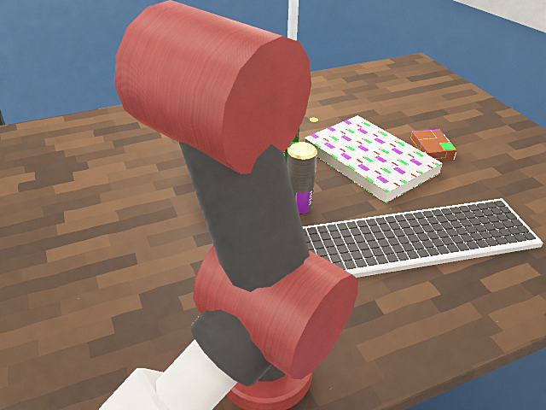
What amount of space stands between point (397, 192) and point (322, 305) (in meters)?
0.67

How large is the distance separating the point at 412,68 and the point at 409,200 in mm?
638

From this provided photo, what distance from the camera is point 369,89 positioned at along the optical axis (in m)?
1.40

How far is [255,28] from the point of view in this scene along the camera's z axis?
342 mm

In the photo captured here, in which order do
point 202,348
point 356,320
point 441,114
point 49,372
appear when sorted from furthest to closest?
point 441,114 → point 356,320 → point 49,372 → point 202,348

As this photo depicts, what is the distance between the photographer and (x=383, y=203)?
1009mm

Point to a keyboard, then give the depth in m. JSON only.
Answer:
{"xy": [421, 237], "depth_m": 0.909}

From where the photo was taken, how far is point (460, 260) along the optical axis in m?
0.89

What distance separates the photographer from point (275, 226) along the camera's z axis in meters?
0.39

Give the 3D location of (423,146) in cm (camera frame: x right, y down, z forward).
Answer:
(33.3, -12.9, 112.7)

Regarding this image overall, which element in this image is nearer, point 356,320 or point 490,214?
point 356,320

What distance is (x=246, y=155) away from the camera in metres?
0.36

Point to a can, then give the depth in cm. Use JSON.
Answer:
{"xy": [302, 173], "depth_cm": 91.3}

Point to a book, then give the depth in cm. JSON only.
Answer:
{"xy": [374, 158], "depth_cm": 108.3}

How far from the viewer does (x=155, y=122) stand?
37.3 cm

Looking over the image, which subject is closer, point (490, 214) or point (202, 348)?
point (202, 348)

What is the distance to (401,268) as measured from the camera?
2.837 feet

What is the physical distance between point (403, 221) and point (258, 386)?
43.6cm

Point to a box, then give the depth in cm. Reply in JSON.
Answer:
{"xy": [433, 144], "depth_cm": 113.4}

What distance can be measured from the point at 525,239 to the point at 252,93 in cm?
75.2

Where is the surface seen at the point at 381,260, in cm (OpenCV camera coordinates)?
(18.4, 9.4, 86.2)
